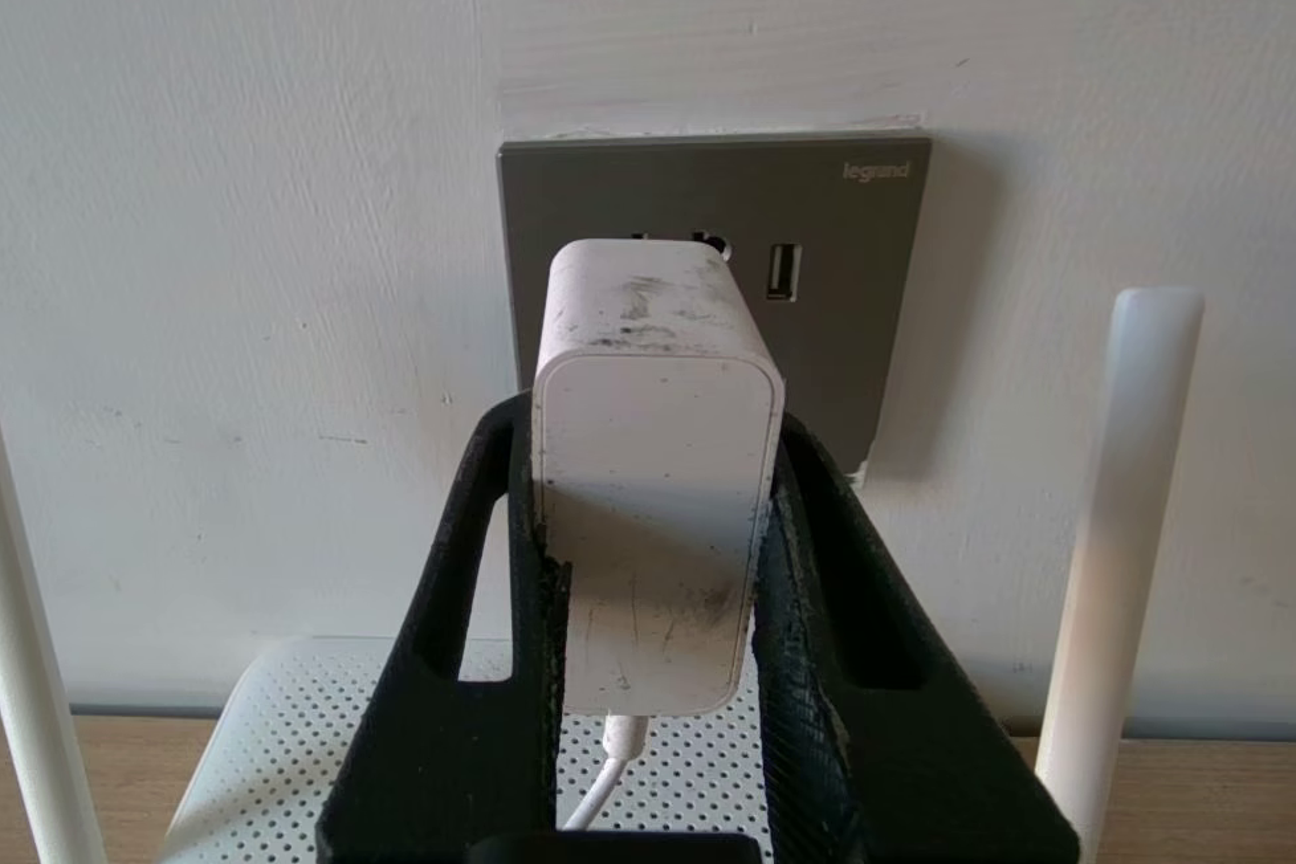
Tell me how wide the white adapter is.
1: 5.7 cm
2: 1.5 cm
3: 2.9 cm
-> 3
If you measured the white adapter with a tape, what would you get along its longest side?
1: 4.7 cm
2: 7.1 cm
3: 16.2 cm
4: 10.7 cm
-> 2
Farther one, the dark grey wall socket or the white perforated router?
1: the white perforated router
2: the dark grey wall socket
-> 1
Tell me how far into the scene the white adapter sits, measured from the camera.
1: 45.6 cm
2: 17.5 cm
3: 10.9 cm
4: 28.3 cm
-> 3
